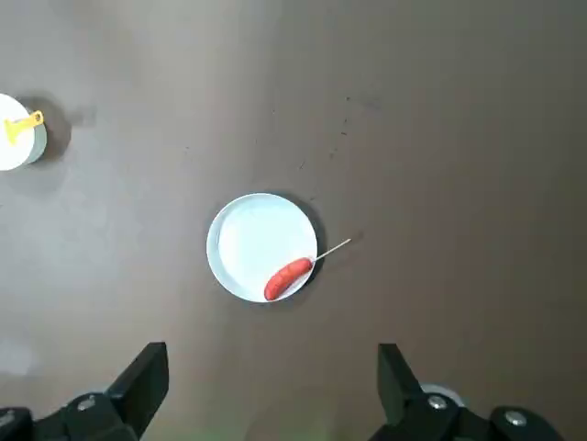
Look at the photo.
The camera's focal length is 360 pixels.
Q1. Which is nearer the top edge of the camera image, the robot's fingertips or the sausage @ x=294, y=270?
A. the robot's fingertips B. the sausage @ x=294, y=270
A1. B

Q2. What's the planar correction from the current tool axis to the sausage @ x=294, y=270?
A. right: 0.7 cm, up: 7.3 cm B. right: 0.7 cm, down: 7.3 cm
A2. B

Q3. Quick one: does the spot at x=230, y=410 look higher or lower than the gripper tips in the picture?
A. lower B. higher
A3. A

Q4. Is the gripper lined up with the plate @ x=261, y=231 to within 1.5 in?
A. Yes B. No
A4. B

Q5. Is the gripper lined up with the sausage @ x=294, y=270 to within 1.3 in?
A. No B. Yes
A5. A

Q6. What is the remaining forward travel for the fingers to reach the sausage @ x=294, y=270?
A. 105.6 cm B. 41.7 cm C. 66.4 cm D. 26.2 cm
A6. B

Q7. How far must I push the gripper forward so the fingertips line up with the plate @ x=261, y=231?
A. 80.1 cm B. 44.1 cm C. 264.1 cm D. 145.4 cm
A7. B

